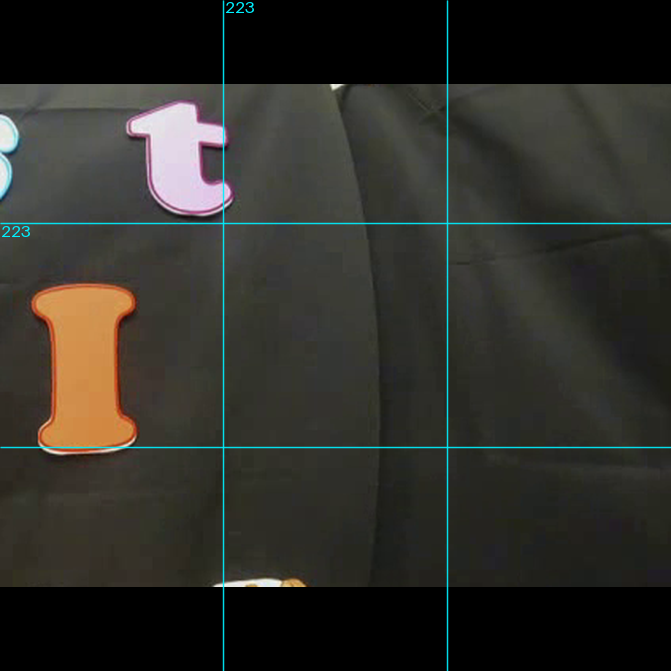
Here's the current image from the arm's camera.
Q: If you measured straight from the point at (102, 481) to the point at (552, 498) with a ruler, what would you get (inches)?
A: 29.9 in
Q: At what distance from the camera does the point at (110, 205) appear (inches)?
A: 31.8 in
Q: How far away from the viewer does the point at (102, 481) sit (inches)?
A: 29.5 in
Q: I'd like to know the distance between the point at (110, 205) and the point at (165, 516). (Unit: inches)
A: 25.2 in
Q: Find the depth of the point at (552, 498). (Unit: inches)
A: 28.9 in
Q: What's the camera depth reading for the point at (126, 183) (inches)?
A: 32.6 in
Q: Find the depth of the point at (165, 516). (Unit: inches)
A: 31.5 in
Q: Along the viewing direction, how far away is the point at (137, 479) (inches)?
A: 30.7 in
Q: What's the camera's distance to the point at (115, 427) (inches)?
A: 30.3 in
